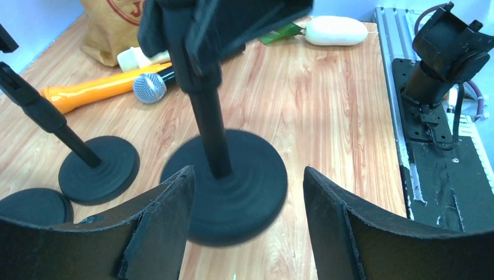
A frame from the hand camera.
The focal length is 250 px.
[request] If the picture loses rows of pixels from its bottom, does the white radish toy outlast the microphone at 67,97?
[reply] yes
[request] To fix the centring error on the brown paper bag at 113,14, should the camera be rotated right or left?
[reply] left
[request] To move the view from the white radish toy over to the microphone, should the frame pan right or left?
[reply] left
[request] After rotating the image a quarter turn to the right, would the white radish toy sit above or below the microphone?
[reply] below
